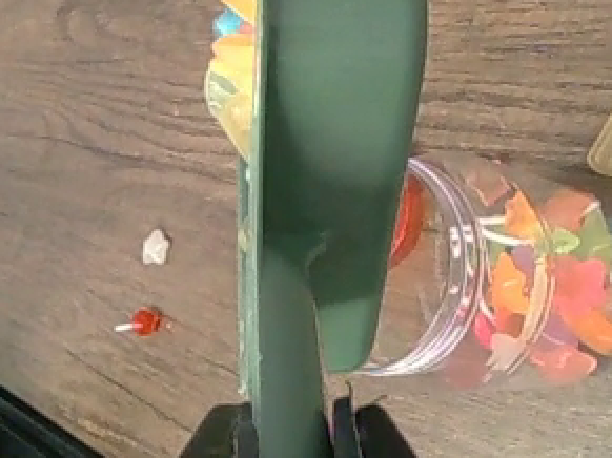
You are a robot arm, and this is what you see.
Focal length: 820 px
Give me the depth of the point at column 66, row 91. Report lengths in cm.
59.7
What's the difference between how far the point at column 91, row 59 is and how far the point at column 274, row 95 is from the camera in cm?
47.4
Give the 3D distance separating the point at column 66, row 91 and the point at column 503, row 53. Report lengths in cm.
36.1
Tell me: the point at column 312, row 452 or the point at column 503, row 53, which is nearer the camera?
point at column 312, row 452
The point at column 102, row 19 — depth in cm?
57.5
From where this photo was taken, how far away is the point at column 310, row 209 in cm?
11.6
I need the actual distance from the point at column 310, row 209 to the point at column 274, row 95, not the on-screen one. Report lengths in cm.
2.0
